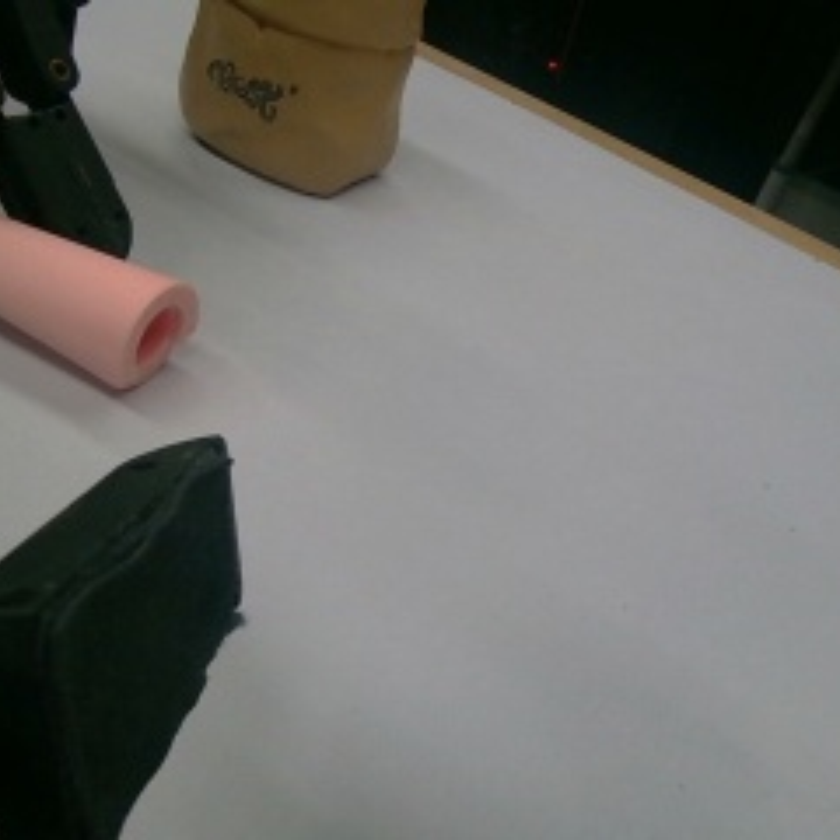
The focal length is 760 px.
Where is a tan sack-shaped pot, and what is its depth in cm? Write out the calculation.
Pixel: (295, 64)
Endpoints: (183, 98), (400, 98)
Apparent size = 400 - 183 = 217 px
Real size ≈ 8.2 cm
Depth = focal length · real size / apparent size = 760 · 8.2 / 217 = 28.7 cm
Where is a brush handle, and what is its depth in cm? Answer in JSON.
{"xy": [106, 309], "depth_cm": 17.4}
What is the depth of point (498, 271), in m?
0.291
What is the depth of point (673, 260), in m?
0.348
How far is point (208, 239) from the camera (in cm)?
25.0
